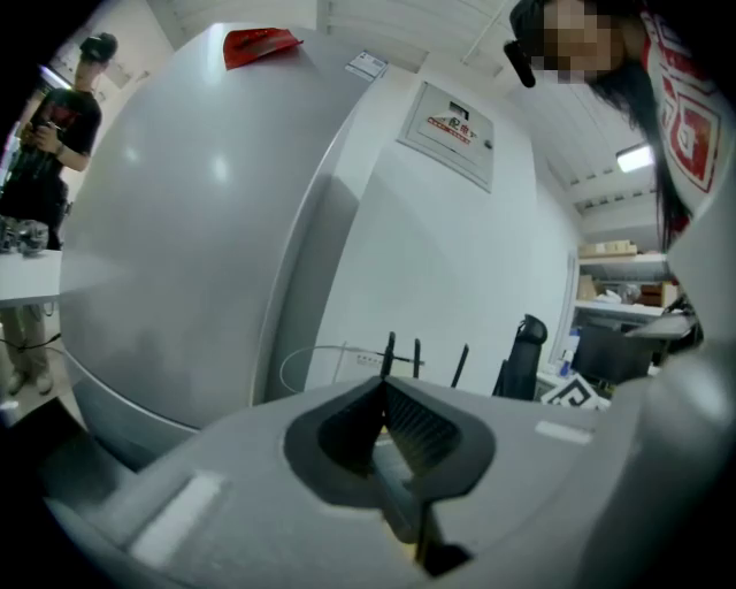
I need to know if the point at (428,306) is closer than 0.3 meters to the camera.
Nope
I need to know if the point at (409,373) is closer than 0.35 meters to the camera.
Nope
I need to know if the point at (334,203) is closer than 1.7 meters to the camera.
Yep
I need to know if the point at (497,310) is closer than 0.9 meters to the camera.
Yep
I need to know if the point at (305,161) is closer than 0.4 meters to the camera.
Yep
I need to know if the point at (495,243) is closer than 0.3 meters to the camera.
Nope
